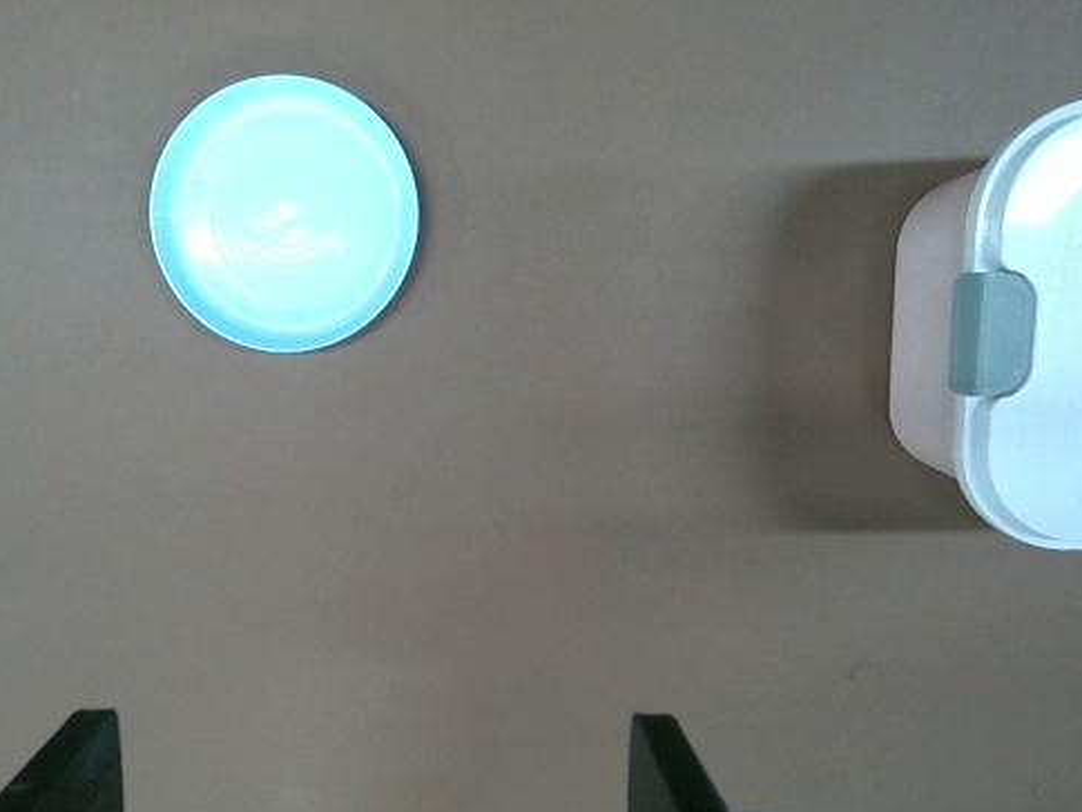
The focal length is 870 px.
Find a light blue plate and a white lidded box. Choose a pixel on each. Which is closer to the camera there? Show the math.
Light blue plate: pixel (284, 215), depth ~ 59.8 cm
White lidded box: pixel (1047, 317), depth ~ 44.2 cm
Compare the depths: 44.2 < 59.8
Closer: white lidded box
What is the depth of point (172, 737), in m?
0.665
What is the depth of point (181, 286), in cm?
59.8
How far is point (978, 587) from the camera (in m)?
0.623
